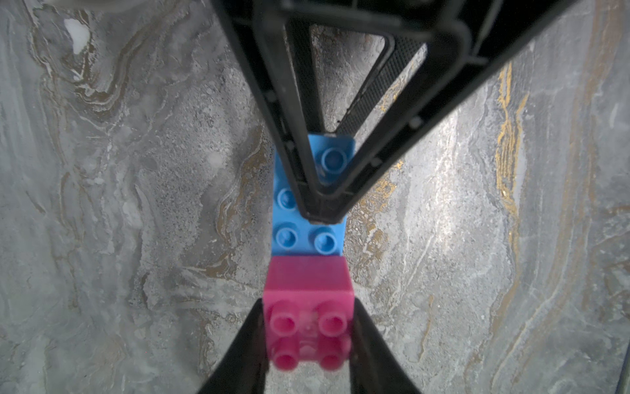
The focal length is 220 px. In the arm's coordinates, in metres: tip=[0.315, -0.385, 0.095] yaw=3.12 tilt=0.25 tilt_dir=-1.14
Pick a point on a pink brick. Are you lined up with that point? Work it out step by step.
Pink brick: at (308, 326)
Where the gripper would land: (310, 311)
Error right in the picture ≈ 0.001 m
Error up in the picture ≈ 0.006 m, after correcting for the viewing angle (in raw pixels, the point is below the landing spot)
Picture right, in the arm's axes = (cos(yaw), sin(yaw)) = (cos(3.12), sin(3.12)) = (-1.000, 0.022)
Picture up, in the arm's axes = (-sin(yaw), cos(yaw)) = (-0.022, -1.000)
Move = error right × picture right + error up × picture up = 0.001 × (-1.000, 0.022) + 0.006 × (-0.022, -1.000) = (-0.001, -0.006) m
Goal = tip + move = (0.315, -0.385) + (-0.001, -0.006) = (0.314, -0.391) m
Distance to move = √((-0.001)² + (-0.006)²) = 0.006 m
Lined up (within 0.02 m)? 0.006 < 0.02, so yes
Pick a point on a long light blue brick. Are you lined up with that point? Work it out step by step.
Long light blue brick: at (308, 234)
Where the gripper would land: (310, 311)
Error right in the picture ≈ -0.002 m
Error up in the picture ≈ 0.031 m
Picture right, in the arm's axes = (cos(yaw), sin(yaw)) = (cos(3.12), sin(3.12)) = (-1.000, 0.022)
Picture up, in the arm's axes = (-sin(yaw), cos(yaw)) = (-0.022, -1.000)
Move = error right × picture right + error up × picture up = -0.002 × (-1.000, 0.022) + 0.031 × (-0.022, -1.000) = (0.001, -0.031) m
Goal = tip + move = (0.315, -0.385) + (0.001, -0.031) = (0.316, -0.416) m
Distance to move = √(0.001² + (-0.031)²) = 0.031 m
Lined up (within 0.02 m)? 0.031 ≥ 0.02, so no
